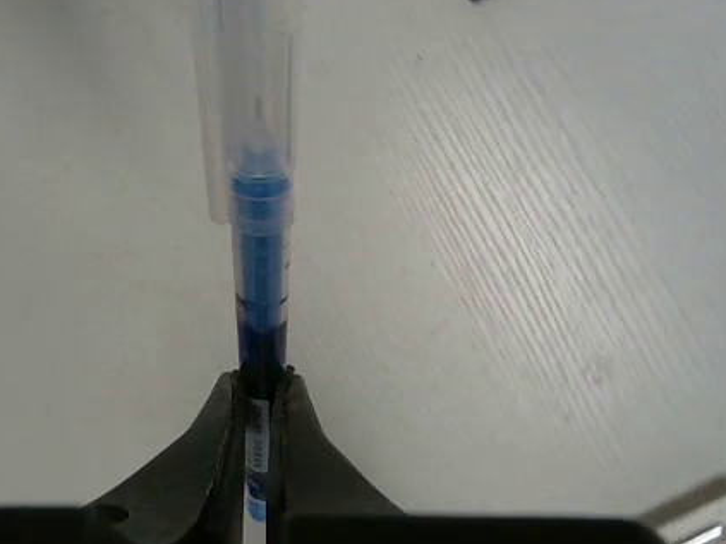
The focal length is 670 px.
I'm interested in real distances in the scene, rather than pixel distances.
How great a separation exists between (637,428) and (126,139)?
0.31 meters

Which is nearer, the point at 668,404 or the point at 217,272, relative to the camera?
the point at 668,404

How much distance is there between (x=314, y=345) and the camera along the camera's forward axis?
0.35m

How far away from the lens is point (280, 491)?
0.08m

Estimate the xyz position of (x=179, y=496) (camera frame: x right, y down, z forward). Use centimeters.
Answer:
(-2.2, 2.7, 7.8)

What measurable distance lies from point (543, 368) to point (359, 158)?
14.3cm

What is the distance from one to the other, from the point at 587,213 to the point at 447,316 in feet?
0.28

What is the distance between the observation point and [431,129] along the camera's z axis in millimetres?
362

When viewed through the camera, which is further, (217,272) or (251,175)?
(217,272)

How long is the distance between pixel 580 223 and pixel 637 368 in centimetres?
7.5

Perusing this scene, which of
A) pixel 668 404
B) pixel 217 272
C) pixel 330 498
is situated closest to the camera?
pixel 330 498

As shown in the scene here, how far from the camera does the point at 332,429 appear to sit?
0.35 meters

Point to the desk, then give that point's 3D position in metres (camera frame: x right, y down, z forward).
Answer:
(519, 239), at (0.078, -0.016, 0.350)

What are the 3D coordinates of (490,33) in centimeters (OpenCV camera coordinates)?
(6.5, -12.3, 36.4)

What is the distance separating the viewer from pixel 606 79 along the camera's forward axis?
35.5cm

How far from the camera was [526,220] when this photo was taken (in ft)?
1.15

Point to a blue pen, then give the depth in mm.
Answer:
(260, 239), 106 mm

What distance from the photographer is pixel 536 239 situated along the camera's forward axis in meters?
0.35

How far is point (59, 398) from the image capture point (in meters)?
0.37
